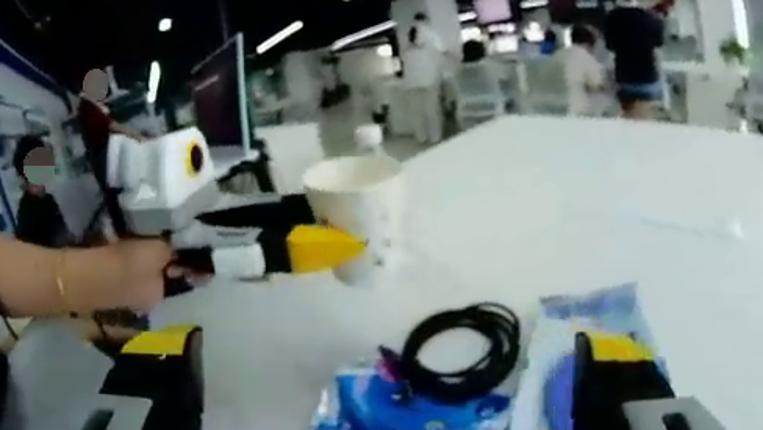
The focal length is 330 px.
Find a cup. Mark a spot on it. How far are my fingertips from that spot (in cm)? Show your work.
Where the fingertips would meet: pixel (410, 323), depth ~ 12.8 cm
Cup: pixel (354, 193), depth ~ 20.2 cm
Forward = object depth - fingertip depth = 20.2 - 12.8 = 7.4 cm
Right of the fingertips ~ -2.9 cm
Down from the fingertips ~ -5.2 cm
Distance = sqrt(forward**2 + right**2 + down**2) = sqrt(7.4**2 + (-2.9)**2 + (-5.2)**2) = 9.5 cm
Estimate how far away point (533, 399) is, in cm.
19.1
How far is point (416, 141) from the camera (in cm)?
403.9
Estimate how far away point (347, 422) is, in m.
0.206
